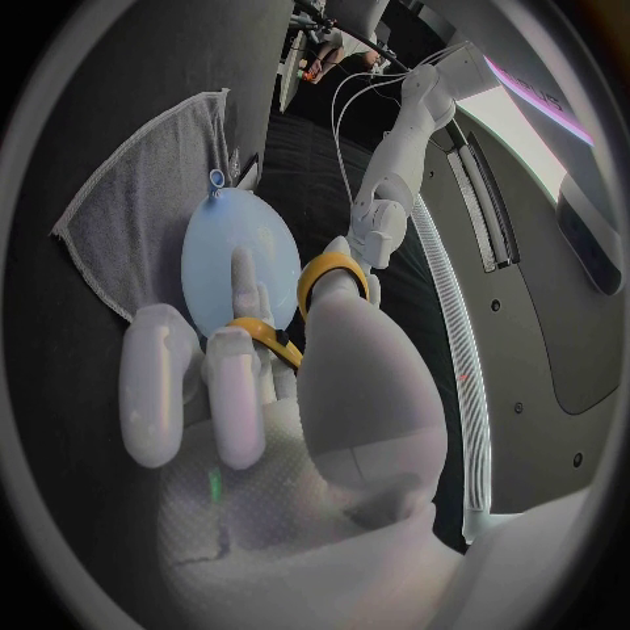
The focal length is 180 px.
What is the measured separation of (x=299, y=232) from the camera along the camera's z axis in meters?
1.063

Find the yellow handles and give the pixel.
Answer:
(328, 263)

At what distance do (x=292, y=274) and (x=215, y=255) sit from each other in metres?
0.090

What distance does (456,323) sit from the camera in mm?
1207

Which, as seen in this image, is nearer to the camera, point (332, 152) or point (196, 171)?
point (196, 171)

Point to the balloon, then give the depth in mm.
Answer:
(214,244), 155 mm

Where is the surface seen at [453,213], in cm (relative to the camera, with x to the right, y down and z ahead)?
(138.9, -78.3, 127.1)

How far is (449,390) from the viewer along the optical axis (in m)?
1.094

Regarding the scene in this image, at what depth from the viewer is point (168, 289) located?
0.578 feet

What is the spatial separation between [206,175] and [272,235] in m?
0.157

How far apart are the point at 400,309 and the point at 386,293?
146 millimetres

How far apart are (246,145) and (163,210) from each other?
13.32 inches

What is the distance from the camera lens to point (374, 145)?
2191 millimetres

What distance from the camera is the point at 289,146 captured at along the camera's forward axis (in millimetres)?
1487

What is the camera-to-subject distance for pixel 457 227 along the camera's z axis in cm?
123.4

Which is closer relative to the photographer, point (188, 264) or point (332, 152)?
point (188, 264)

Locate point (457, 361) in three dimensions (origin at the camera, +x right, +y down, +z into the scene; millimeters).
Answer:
(1228, 314, 1151)

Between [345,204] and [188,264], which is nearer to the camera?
[188,264]

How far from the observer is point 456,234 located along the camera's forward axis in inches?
49.21
